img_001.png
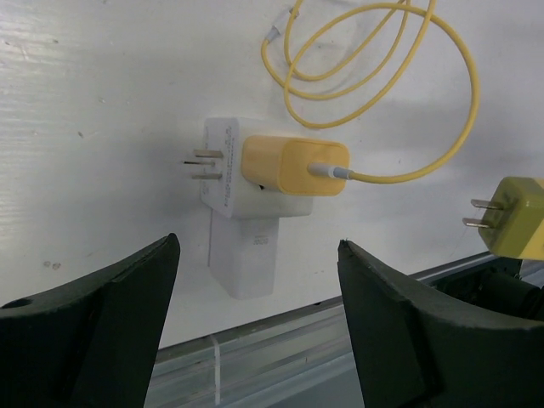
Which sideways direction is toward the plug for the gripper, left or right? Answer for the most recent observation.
Right
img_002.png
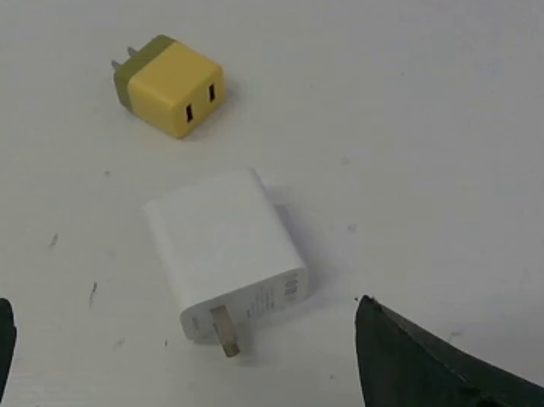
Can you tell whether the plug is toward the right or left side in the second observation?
Left
